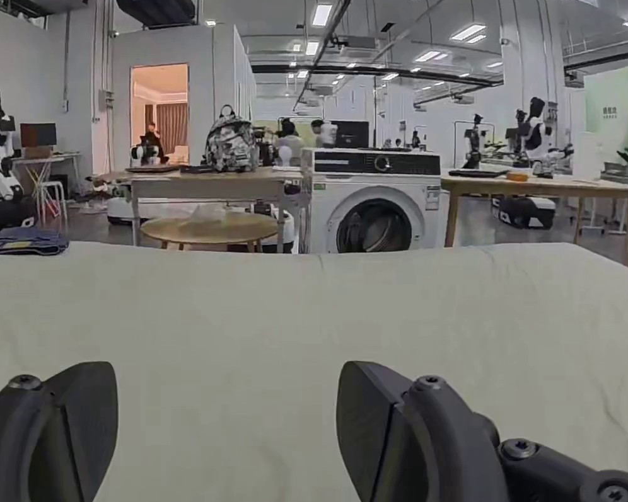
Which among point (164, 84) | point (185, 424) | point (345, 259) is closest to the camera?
point (185, 424)

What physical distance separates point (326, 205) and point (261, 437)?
1225 mm

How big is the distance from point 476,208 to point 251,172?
17.056ft

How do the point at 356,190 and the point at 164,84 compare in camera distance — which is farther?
the point at 164,84

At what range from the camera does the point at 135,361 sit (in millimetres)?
455

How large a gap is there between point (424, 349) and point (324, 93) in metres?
8.19

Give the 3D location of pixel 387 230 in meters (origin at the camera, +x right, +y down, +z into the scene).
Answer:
(0.340, -0.087, 1.651)

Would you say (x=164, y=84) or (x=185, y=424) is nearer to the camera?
(x=185, y=424)

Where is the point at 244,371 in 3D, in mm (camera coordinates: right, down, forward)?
(-90, 171, 481)

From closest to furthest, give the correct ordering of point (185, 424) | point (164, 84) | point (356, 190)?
point (185, 424)
point (356, 190)
point (164, 84)

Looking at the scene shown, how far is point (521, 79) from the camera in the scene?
223.05 inches

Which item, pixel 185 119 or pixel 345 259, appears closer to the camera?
pixel 345 259

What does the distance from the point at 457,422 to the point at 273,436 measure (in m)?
0.34

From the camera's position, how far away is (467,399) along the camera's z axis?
0.45 metres

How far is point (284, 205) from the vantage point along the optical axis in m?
1.78

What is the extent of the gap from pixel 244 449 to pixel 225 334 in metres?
0.25

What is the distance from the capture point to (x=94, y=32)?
4.47 metres

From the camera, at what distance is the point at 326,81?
7759 millimetres

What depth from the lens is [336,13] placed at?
639.8 centimetres

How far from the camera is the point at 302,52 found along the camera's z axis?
7.93m

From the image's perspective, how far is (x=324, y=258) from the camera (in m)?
1.00

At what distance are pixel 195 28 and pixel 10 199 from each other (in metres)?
4.64

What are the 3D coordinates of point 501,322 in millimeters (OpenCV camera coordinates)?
(369, 143, 650)
